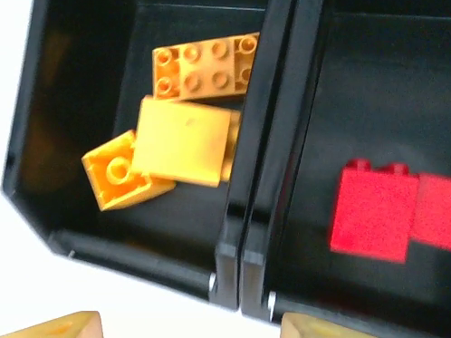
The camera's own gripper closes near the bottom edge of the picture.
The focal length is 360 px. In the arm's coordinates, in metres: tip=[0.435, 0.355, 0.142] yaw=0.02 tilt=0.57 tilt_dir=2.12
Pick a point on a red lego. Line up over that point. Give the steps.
Red lego: pixel (376, 199)
Spot straight below the gripper: (234, 283)
Offset right in the image ≈ 0.059 m
Offset up in the image ≈ 0.037 m
Image right, in the arm's axes = (cos(yaw), sin(yaw)) = (cos(0.02), sin(0.02)) = (1.000, 0.020)
Image up, in the arm's axes = (-sin(yaw), cos(yaw)) = (-0.020, 1.000)
Move = offset right × image right + offset up × image up = 0.059 × (1.000, 0.020) + 0.037 × (-0.020, 1.000) = (0.058, 0.038) m
Target = tip + move = (0.435, 0.355) + (0.058, 0.038) = (0.493, 0.393) m
Length of the move = √(0.058² + 0.038²) = 0.069 m
Already lined up (within 0.02 m)? 0.069 ≥ 0.02, so no
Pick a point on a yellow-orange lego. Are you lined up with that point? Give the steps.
Yellow-orange lego: pixel (211, 68)
Spot straight below the gripper: (234, 283)
Offset right in the image ≈ -0.021 m
Offset up in the image ≈ 0.109 m
Image right, in the arm's axes = (cos(yaw), sin(yaw)) = (cos(0.02), sin(0.02)) = (1.000, 0.020)
Image up, in the arm's axes = (-sin(yaw), cos(yaw)) = (-0.020, 1.000)
Move = offset right × image right + offset up × image up = -0.021 × (1.000, 0.020) + 0.109 × (-0.020, 1.000) = (-0.023, 0.109) m
Target = tip + move = (0.435, 0.355) + (-0.023, 0.109) = (0.412, 0.464) m
Length of the move = √((-0.023)² + 0.109²) = 0.111 m
Lined up (within 0.02 m)? 0.111 ≥ 0.02, so no
